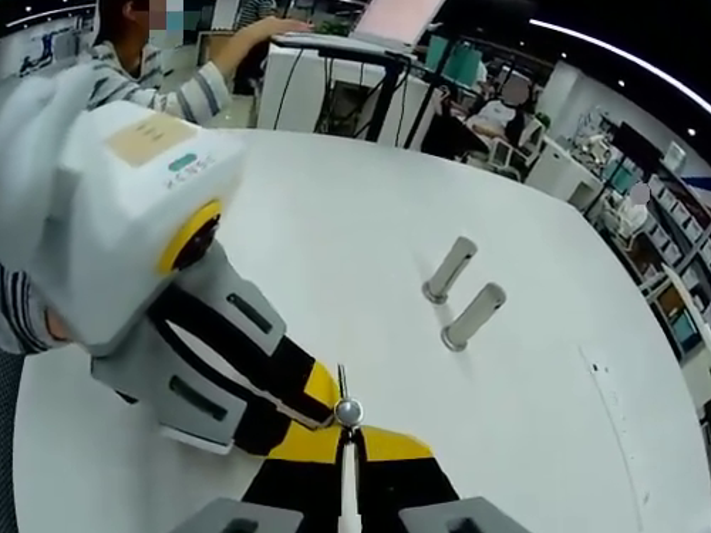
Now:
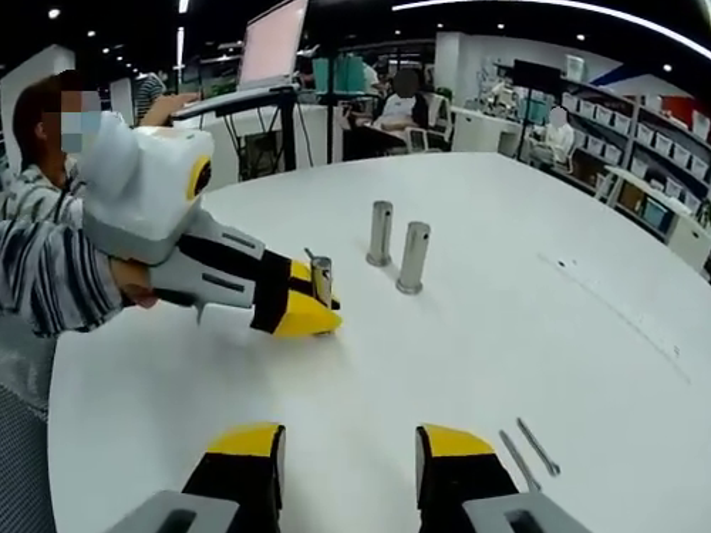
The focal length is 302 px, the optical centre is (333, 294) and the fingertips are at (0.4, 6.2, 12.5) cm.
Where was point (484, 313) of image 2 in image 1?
[510, 399]
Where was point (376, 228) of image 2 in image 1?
[448, 263]
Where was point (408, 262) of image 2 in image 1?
[465, 319]
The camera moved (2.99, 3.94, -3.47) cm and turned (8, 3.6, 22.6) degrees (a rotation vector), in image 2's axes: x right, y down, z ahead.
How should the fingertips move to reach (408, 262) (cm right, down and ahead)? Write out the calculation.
Match in image 1: (465, 319)
Lens distortion: small
Corrected for the turn = (465, 319) rotated by (-8, -3.6, -22.6) degrees = (452, 311)
Shift in y = 311 - 262 = 49 px
Pixels from centre = 311 - 294 = 17 px
Depth = (focal length × move down - pixels from centre × move ahead) / shift = (302 × 3.94 - 17 × (-3.47)) / 49 = (1189.88 - (-58.99)) / 49 = 1248.87 / 49 = 25.5 cm
Right of the camera = (x - centre x) × depth / focal length = (408 - 333) × 25.5 / 302 = 6.3 cm
Down from the camera = (y - centre y) × depth / focal length = (262 - 294) × 25.5 / 302 = -2.7 cm
Offset = (right, down, depth) - fingertips = (6.3, -2.7, 25.5) - (0.4, 6.2, 12.5) = (5.9, -8.9, 13.0) cm
Would closing now pinch that exact spot? no
